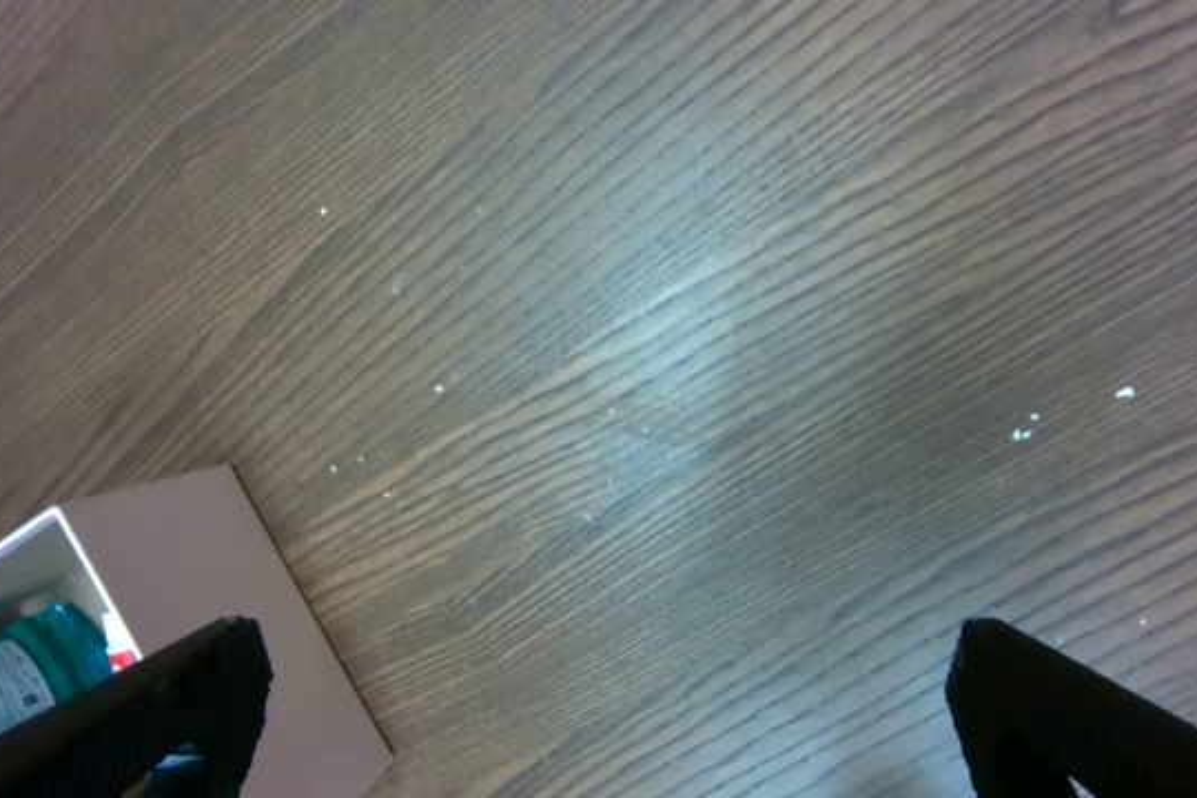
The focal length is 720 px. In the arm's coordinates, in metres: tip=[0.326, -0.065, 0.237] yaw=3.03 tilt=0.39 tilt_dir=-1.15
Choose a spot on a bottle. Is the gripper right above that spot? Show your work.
Bottle: at (41, 663)
Where the gripper would land: (709, 423)
Gap right in the picture ≈ -0.354 m
Gap up in the picture ≈ -0.139 m
Picture right, in the arm's axes = (cos(yaw), sin(yaw)) = (cos(3.03), sin(3.03)) = (-0.994, 0.111)
Picture up, in the arm's axes = (-sin(yaw), cos(yaw)) = (-0.111, -0.994)
Move = gap right × picture right + gap up × picture up = -0.354 × (-0.994, 0.111) + (-0.139) × (-0.111, -0.994) = (0.367, 0.099) m
New position = tip + move = (0.326, -0.065) + (0.367, 0.099) = (0.693, 0.034) m
Distance to move = √(0.367² + 0.099²) = 0.380 m
Lined up (within 0.02 m)? 0.380 ≥ 0.02, so no
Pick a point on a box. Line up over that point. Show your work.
Box: at (154, 553)
Where the gripper would land: (709, 423)
Gap right in the picture ≈ -0.243 m
Gap up in the picture ≈ -0.058 m
Picture right, in the arm's axes = (cos(yaw), sin(yaw)) = (cos(3.03), sin(3.03)) = (-0.994, 0.111)
Picture up, in the arm's axes = (-sin(yaw), cos(yaw)) = (-0.111, -0.994)
Move = gap right × picture right + gap up × picture up = -0.243 × (-0.994, 0.111) + (-0.058) × (-0.111, -0.994) = (0.248, 0.031) m
New position = tip + move = (0.326, -0.065) + (0.248, 0.031) = (0.574, -0.034) m
Distance to move = √(0.248² + 0.031²) = 0.250 m
Lined up already (within 0.02 m)? 0.250 ≥ 0.02, so no
